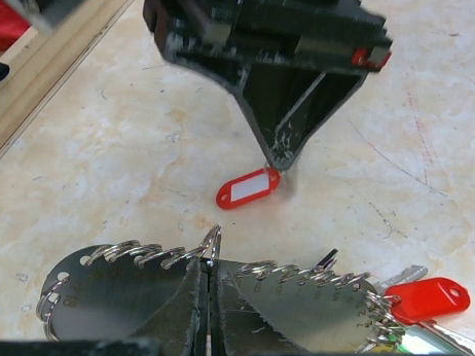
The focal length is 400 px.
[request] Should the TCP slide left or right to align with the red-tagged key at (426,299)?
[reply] right
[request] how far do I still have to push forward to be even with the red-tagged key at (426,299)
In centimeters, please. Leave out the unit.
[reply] 2.2
